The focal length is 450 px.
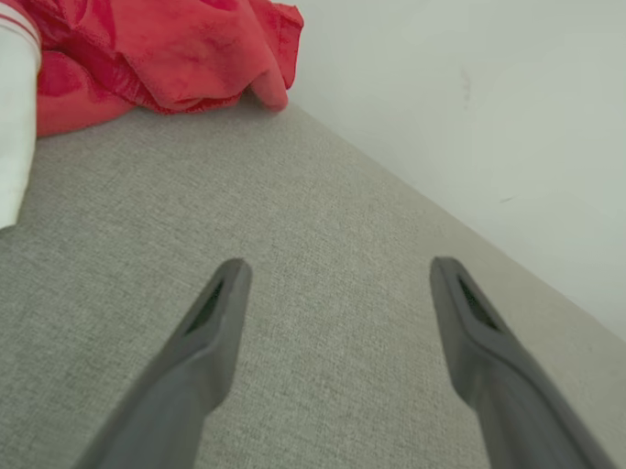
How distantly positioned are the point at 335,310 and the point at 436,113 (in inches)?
15.60

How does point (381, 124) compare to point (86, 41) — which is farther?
point (381, 124)

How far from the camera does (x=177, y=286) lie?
197 millimetres

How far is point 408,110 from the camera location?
559 millimetres

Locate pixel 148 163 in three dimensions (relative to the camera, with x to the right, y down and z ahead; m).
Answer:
(-0.085, -0.036, 0.232)

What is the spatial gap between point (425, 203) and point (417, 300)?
5.72 inches

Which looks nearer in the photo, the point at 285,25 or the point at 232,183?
the point at 232,183

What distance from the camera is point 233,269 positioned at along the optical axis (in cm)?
10.0

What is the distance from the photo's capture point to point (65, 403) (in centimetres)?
15.0

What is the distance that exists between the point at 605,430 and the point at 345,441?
9.26 inches

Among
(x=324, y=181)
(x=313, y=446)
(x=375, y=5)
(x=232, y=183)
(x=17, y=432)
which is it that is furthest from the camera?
(x=375, y=5)

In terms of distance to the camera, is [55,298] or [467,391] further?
[55,298]

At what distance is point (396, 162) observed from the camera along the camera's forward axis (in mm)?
605

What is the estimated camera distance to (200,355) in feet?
0.256

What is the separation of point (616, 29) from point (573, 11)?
54 millimetres

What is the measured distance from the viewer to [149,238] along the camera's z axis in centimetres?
20.4

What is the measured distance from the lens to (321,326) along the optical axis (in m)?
0.227

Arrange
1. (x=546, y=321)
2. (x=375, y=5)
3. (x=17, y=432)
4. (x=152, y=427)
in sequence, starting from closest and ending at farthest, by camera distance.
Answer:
(x=152, y=427) < (x=17, y=432) < (x=546, y=321) < (x=375, y=5)

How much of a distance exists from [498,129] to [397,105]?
0.131 metres

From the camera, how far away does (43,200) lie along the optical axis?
0.187 metres

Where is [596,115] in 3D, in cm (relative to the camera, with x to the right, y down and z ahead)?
(34.2, -14.3, 52.9)

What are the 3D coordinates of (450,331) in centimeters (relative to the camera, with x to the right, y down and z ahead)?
(2.6, 1.9, 8.8)
